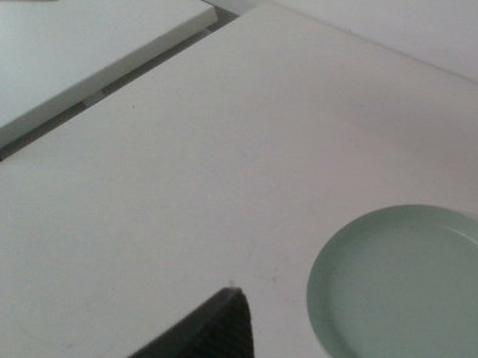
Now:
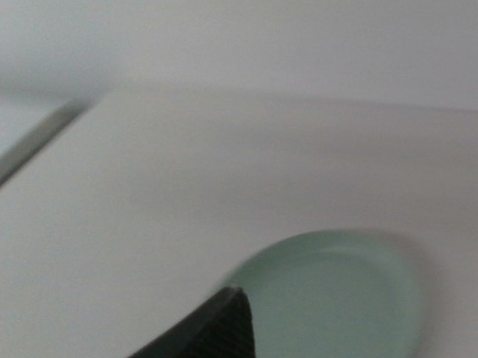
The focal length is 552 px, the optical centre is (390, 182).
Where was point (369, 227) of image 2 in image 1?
out of view
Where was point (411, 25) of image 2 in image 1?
out of view
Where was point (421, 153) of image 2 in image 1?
out of view
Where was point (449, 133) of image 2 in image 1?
out of view
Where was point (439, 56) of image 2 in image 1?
out of view
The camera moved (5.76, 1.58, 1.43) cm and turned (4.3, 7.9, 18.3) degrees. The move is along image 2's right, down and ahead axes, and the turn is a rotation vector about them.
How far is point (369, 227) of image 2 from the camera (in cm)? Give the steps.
Same point in image 1: out of view, so can't triangulate
Depth by eye: about 54.0 cm
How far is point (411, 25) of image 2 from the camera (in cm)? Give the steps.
Same point in image 1: out of view, so can't triangulate
Depth by eye: about 59.3 cm
